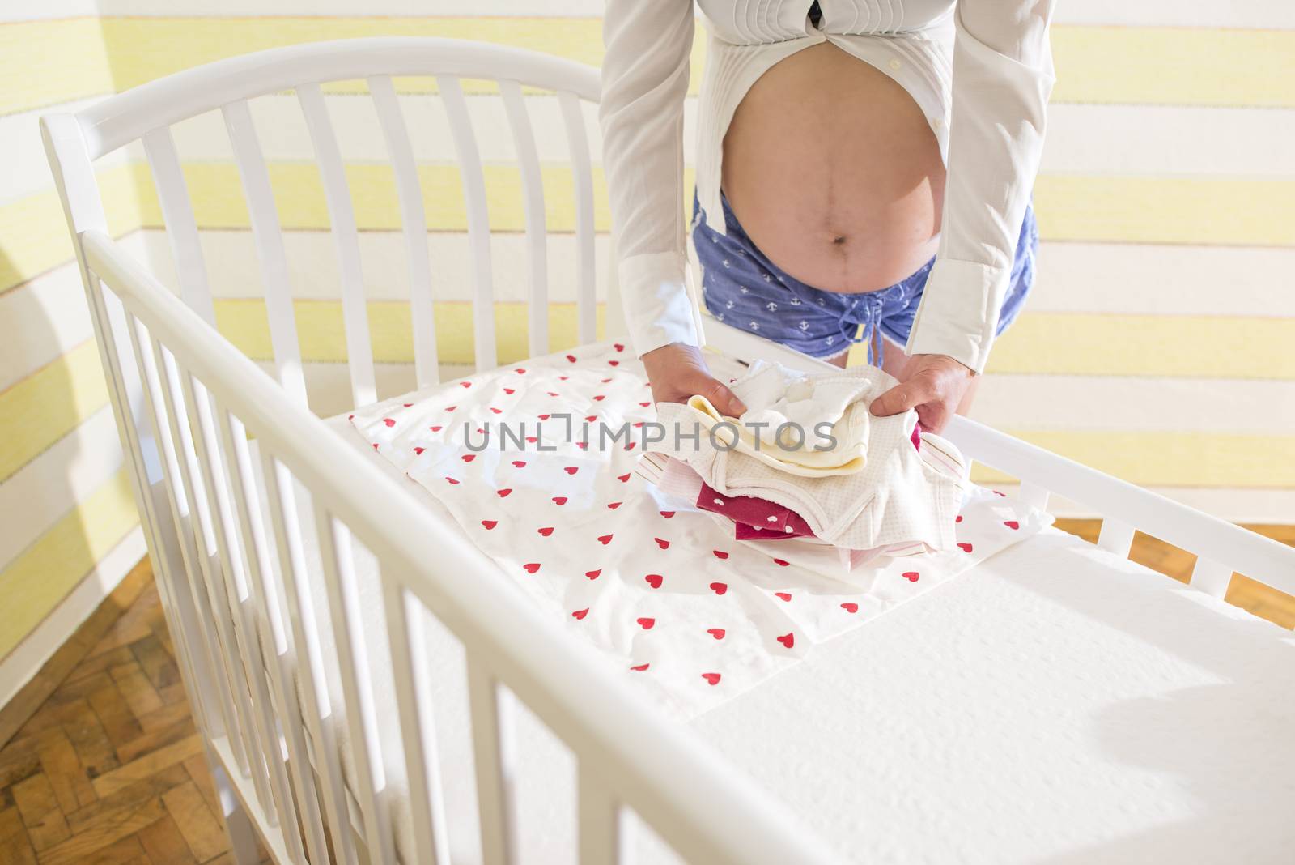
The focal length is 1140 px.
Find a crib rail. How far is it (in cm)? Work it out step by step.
Location: (334, 181)
Opposite edges: (82, 138), (591, 213)
Size in pixels = sqrt((591 - 82)^2 + (213 - 138)^2) = 514 px
Physical size ≈ 64.7 cm
Distance = focal length * physical size / size in pixels = 1140 * 64.7 / 514 = 143.5 cm
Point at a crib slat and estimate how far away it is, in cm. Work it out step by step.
Location: (235, 592)
Opposite edges: (184, 371), (273, 821)
Size in pixels = sqrt((273 - 184)^2 + (821 - 371)^2) = 459 px
Physical size ≈ 42.6 cm
Distance = focal length * physical size / size in pixels = 1140 * 42.6 / 459 = 105.8 cm
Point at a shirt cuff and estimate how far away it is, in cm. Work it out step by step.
Location: (958, 313)
Opposite edges: (939, 354), (981, 264)
Size in pixels = sqrt((981 - 939)^2 + (354 - 264)^2) = 99 px
Physical size ≈ 9.4 cm
Distance = focal length * physical size / size in pixels = 1140 * 9.4 / 99 = 108.2 cm
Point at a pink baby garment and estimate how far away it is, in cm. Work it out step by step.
Location: (754, 516)
Opposite edges: (697, 496), (813, 534)
Size in pixels = sqrt((813 - 697)^2 + (534 - 496)^2) = 122 px
Physical size ≈ 11.8 cm
Distance = focal length * physical size / size in pixels = 1140 * 11.8 / 122 = 110.3 cm
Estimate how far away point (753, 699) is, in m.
0.97
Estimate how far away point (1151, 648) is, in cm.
101.5
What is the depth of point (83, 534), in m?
1.81
